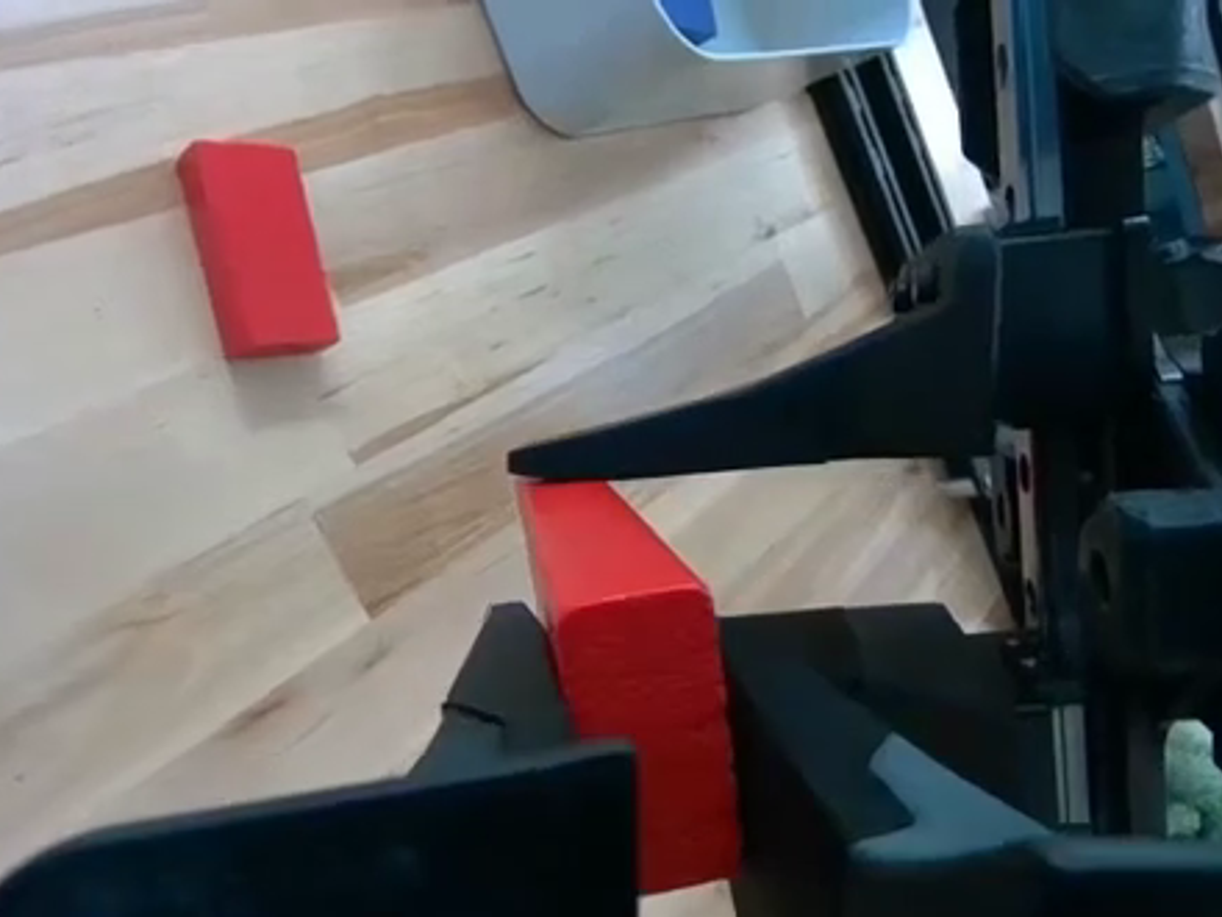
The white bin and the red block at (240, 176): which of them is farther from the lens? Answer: the white bin
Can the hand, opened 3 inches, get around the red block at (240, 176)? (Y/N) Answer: Y
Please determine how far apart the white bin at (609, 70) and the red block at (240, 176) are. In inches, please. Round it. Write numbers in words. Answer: five inches
